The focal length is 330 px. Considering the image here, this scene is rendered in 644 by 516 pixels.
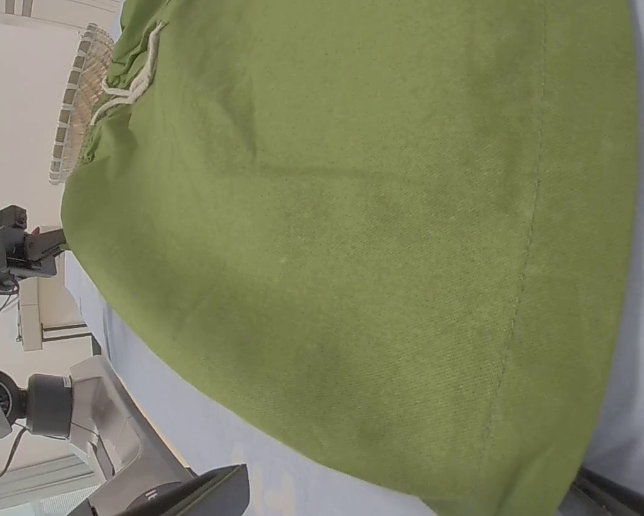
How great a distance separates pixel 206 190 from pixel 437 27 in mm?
108

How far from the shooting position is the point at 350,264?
90mm

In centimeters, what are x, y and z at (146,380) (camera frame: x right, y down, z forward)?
(-14.0, 8.9, 23.4)

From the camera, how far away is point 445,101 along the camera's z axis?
7.1cm

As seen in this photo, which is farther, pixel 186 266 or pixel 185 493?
pixel 186 266

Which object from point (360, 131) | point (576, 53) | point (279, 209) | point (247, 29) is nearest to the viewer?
point (576, 53)

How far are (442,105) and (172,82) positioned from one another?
156 millimetres

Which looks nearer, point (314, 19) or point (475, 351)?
point (475, 351)

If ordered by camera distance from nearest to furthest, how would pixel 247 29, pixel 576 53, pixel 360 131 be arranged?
pixel 576 53 < pixel 360 131 < pixel 247 29

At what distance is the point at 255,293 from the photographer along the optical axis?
11.6 cm

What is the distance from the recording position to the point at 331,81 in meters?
0.100

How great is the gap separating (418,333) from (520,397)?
0.092 feet

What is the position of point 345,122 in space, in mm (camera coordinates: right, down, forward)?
(6, -40, 96)

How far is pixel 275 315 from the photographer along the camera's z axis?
10.7cm

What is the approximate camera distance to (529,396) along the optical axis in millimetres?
54

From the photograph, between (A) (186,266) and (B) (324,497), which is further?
(A) (186,266)

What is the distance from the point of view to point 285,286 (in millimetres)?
108

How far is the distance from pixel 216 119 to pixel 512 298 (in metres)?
0.135

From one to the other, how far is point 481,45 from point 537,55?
1.4cm

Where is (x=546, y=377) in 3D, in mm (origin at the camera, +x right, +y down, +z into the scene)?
(44, 23, 52)

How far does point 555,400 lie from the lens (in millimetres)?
50

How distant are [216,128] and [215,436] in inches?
5.60

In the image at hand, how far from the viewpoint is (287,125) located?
0.115m
